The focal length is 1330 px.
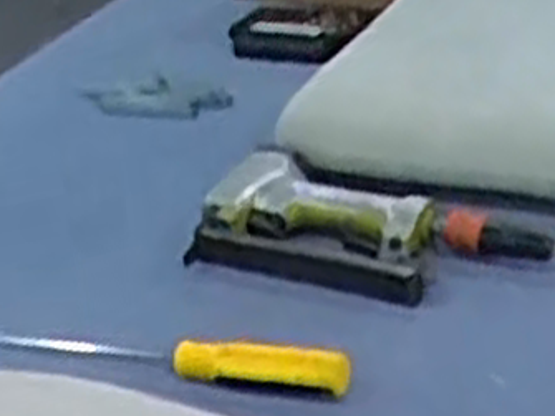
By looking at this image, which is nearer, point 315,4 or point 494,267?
point 494,267

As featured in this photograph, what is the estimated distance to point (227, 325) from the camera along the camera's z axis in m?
0.874

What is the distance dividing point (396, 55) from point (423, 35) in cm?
3.6

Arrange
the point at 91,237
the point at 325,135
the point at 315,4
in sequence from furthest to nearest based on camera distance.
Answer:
the point at 315,4 > the point at 91,237 > the point at 325,135

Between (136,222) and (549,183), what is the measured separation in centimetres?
37.6

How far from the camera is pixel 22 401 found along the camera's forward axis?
0.715m

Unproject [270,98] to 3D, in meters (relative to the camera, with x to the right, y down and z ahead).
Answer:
(-0.007, -0.106, 1.297)

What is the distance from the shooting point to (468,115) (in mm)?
1099

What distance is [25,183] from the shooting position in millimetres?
1167

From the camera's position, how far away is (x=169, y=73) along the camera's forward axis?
1.276m

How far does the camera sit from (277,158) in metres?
1.013

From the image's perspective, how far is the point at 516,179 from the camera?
3.448ft

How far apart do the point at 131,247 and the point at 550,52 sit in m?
0.406

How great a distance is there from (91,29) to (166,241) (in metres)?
0.325

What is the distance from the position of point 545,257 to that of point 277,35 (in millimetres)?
473

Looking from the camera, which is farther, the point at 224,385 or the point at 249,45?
the point at 249,45

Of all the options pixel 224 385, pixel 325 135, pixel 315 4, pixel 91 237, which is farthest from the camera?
pixel 315 4

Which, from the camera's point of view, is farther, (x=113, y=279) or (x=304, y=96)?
(x=113, y=279)

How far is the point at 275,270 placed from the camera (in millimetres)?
920

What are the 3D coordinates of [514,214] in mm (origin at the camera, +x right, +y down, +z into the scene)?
(168, 5, 972)

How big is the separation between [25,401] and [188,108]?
1.902 ft

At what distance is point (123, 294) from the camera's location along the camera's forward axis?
1228 millimetres

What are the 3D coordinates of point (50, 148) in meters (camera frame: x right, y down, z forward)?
(-0.209, -0.055, 1.212)
